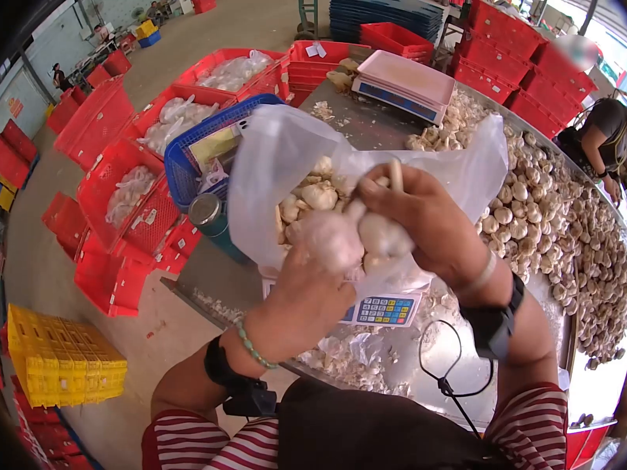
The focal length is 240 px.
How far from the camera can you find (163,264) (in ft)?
3.33

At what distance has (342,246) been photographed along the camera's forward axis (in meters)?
0.18

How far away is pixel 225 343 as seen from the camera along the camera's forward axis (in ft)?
0.72

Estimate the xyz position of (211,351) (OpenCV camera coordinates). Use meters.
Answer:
(-0.112, 0.125, 0.221)

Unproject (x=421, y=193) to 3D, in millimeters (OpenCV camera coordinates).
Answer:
(88, -34, 181)

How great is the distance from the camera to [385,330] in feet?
1.69

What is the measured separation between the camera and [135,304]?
1315mm

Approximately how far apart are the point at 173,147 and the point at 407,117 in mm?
754

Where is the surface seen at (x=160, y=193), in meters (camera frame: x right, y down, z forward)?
(-0.648, -0.175, 0.858)

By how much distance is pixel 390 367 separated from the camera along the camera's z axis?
48.3 cm

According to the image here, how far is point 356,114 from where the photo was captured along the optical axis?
0.75 meters

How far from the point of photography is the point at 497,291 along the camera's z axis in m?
0.16

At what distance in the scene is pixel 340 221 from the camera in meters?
0.19
